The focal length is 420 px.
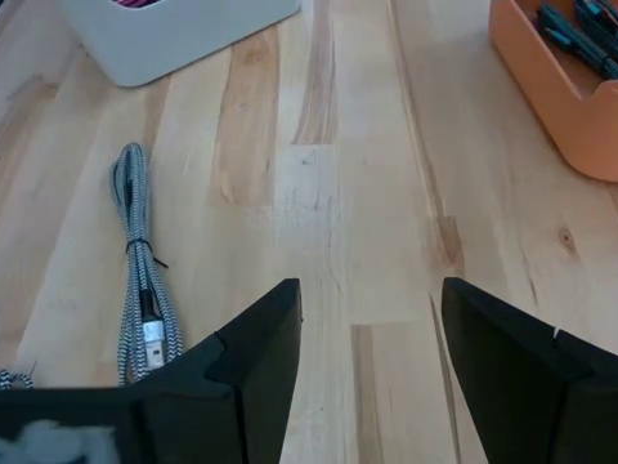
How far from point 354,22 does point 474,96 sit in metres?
0.130

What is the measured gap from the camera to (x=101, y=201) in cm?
28.1

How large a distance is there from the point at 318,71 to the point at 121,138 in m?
0.154

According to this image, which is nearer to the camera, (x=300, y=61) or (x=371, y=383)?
(x=371, y=383)

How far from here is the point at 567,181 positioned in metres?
0.251

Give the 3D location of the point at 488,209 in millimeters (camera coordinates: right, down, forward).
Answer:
(109, -14, 247)

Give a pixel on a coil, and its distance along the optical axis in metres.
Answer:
(133, 258), 0.238 metres

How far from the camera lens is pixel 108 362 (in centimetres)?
22.3

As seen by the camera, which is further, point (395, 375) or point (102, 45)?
point (102, 45)

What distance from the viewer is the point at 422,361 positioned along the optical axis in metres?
0.205

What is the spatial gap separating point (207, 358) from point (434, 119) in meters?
0.266

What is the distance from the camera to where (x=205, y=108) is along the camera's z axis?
318 mm

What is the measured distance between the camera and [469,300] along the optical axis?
0.287ft

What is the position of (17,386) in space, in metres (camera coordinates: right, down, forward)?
(-0.143, 0.076, 0.217)

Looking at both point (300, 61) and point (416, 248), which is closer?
point (416, 248)

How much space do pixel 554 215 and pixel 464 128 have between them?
0.280 feet

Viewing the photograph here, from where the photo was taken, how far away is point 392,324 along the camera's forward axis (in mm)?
217

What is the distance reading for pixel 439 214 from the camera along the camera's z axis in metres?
0.248
